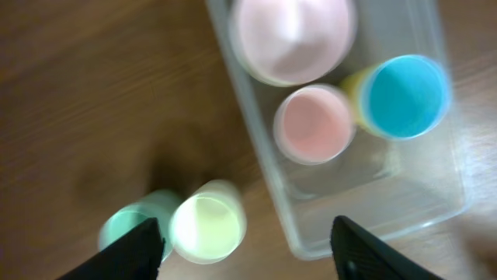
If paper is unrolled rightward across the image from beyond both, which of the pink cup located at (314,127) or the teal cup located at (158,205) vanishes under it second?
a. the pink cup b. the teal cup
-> a.
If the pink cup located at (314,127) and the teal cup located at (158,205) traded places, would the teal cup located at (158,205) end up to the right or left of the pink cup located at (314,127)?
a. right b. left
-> a.
